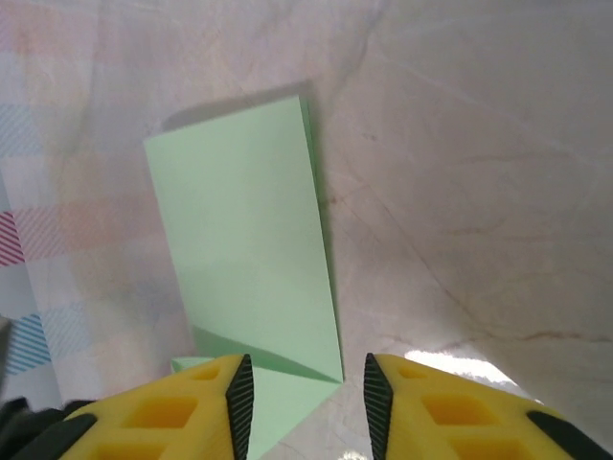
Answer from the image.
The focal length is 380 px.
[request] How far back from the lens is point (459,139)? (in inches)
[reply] about 3.5 in
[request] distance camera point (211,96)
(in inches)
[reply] about 6.0 in
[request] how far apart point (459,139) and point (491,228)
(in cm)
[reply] about 2.2 cm
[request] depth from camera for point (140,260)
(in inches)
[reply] about 9.5 in
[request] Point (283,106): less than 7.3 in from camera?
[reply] yes
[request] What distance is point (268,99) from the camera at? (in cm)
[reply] about 13.0 cm
